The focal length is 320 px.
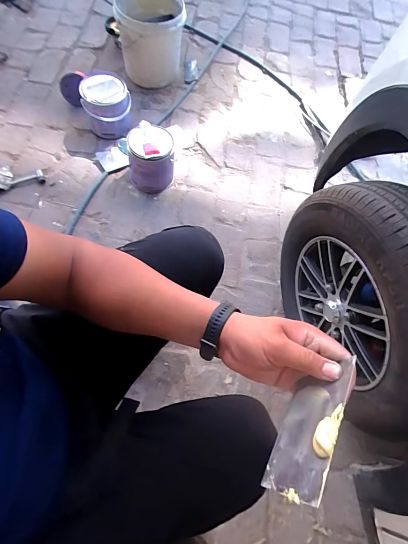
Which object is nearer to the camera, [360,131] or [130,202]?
[360,131]

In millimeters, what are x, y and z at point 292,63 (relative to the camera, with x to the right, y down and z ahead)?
(419, -985, 1526)

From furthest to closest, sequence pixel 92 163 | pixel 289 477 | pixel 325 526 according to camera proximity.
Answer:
1. pixel 92 163
2. pixel 325 526
3. pixel 289 477

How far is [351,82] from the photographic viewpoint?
1.525 m

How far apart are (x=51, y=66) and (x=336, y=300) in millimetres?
1478

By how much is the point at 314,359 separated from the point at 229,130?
1198 millimetres

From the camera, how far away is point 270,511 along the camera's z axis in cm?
82.0

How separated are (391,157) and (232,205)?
71.7 cm

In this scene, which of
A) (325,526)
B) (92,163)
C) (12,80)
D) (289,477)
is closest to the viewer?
(289,477)

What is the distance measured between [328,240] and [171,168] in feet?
1.955

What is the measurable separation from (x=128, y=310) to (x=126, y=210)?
0.763m

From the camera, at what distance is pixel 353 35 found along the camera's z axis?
1736 mm

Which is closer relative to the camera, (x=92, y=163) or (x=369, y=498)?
(x=369, y=498)

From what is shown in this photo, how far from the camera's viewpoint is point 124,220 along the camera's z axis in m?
1.097

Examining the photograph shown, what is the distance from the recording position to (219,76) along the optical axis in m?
1.460

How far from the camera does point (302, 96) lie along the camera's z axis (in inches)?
59.81

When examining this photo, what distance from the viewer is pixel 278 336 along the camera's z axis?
342 mm

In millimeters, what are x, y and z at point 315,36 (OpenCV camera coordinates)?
(559, -1184, 1625)

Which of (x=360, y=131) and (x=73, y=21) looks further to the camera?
(x=73, y=21)

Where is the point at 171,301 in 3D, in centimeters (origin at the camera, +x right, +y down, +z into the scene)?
(-4.0, 3.7, 40.7)

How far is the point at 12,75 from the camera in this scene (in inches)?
52.71

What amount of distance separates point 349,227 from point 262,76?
1179 mm

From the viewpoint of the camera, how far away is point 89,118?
1233 mm
